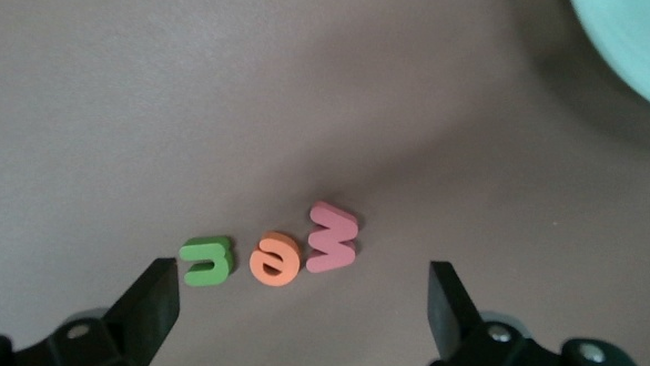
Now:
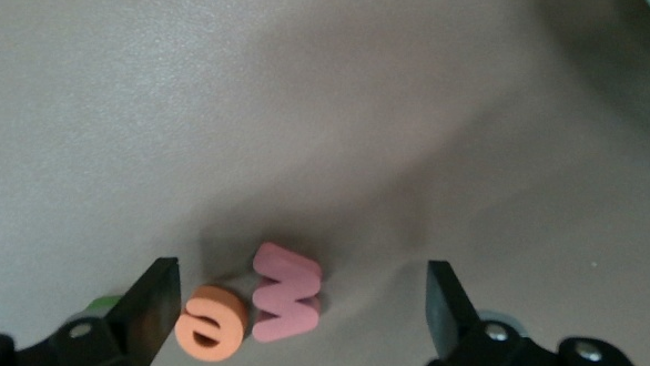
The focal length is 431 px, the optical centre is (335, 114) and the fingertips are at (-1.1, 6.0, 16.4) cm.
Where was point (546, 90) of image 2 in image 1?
[522, 95]
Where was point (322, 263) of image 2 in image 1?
[359, 216]
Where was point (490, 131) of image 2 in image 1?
[481, 122]
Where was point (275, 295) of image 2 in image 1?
[324, 238]
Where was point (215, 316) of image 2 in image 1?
[279, 252]
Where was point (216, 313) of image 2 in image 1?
[280, 250]
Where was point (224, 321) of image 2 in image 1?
[286, 256]
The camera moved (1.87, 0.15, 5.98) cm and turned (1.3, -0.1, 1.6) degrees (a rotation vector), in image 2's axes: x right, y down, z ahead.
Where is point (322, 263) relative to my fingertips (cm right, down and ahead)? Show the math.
Match in image 1: (359, 216)
Lens distortion: small
Corrected for the turn = (359, 216) rotated by (-1.3, 0.1, -1.6) degrees = (363, 226)
Shift in x = 363 - 322 = 41 px
Pixels from centre = 363 - 335 = 28 px
Depth = (focal length * move right - pixels from centre * move ahead) / shift = (431 * 1.87 - 28 * 5.98) / 41 = (805.97 - 167.44) / 41 = 638.53 / 41 = 15.6 cm
Right of the camera = (x - centre x) * depth / focal length = (322 - 335) * 15.6 / 431 = -0.5 cm
Down from the camera = (y - centre y) * depth / focal length = (263 - 114) * 15.6 / 431 = 5.4 cm
Offset = (right, down, depth) - fingertips = (-0.5, 5.4, 15.6) - (-1.1, 6.0, 16.4) = (0.6, -0.6, -0.8) cm
Is that point where the fingertips would close? yes
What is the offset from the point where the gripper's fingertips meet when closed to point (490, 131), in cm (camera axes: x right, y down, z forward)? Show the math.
Match in image 1: (481, 122)
Lens distortion: small
Corrected for the turn = (481, 122) rotated by (-1.3, 0.1, -1.6) degrees = (482, 128)
Shift in x = 482 - 490 = -8 px, too small to triangulate
Depth by eye: about 14.8 cm
Right of the camera = (x - centre x) * depth / focal length = (490 - 335) * 14.8 / 431 = 5.3 cm
Down from the camera = (y - centre y) * depth / focal length = (131 - 114) * 14.8 / 431 = 0.6 cm
Offset = (right, down, depth) - fingertips = (5.3, 0.6, 14.8) - (-1.1, 6.0, 16.4) = (6.4, -5.4, -1.6) cm
Is that point where the fingertips would close? no
